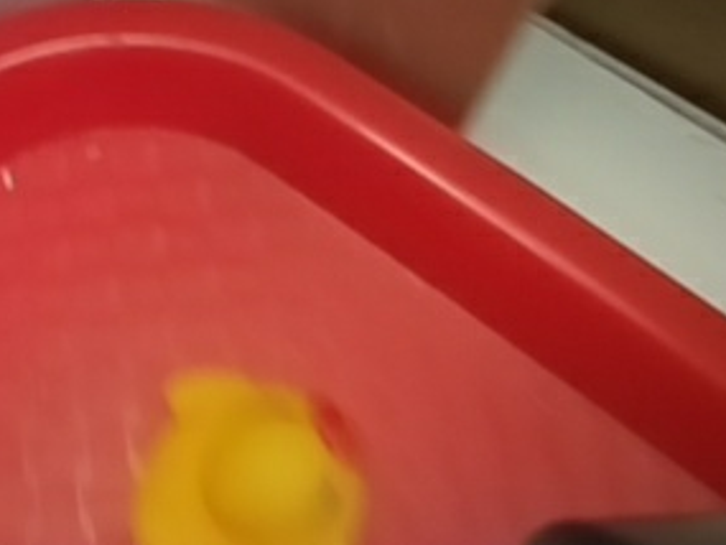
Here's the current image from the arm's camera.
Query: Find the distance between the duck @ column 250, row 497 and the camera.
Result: The depth of the duck @ column 250, row 497 is 0.114 metres.
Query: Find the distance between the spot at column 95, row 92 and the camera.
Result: The depth of the spot at column 95, row 92 is 0.151 metres.
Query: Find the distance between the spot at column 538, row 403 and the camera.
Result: The depth of the spot at column 538, row 403 is 0.154 metres.
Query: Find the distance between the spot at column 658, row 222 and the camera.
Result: The depth of the spot at column 658, row 222 is 0.172 metres.
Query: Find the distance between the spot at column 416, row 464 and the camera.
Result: The depth of the spot at column 416, row 464 is 0.146 metres.
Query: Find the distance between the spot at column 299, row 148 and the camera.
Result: The depth of the spot at column 299, row 148 is 0.153 metres.
